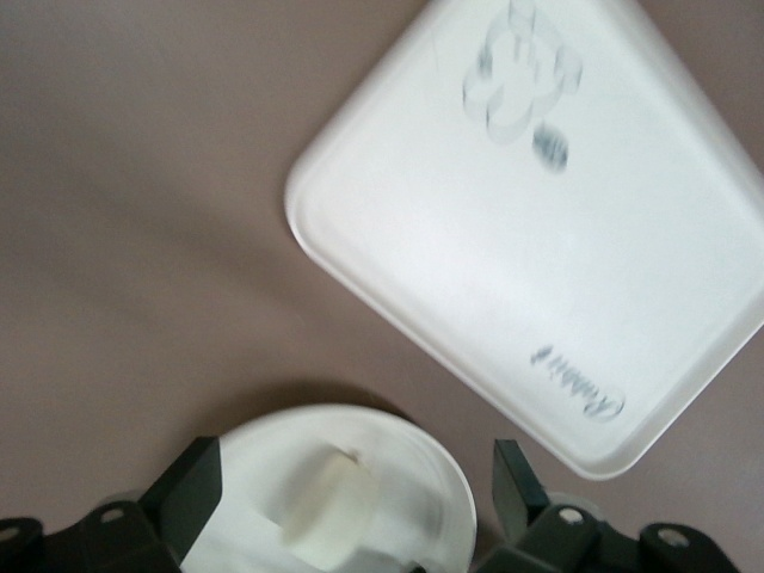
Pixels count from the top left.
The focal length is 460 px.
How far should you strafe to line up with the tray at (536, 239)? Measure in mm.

right: 100 mm

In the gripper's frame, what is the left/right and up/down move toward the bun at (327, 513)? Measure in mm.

left: 26 mm / down: 86 mm

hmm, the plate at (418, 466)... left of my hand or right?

right

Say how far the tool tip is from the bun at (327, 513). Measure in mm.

146 mm

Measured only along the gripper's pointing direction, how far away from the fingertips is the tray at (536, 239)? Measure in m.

0.118 m

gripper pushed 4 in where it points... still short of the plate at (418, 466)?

yep

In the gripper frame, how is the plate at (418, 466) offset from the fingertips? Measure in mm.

right: 31 mm / down: 61 mm / forward: 127 mm

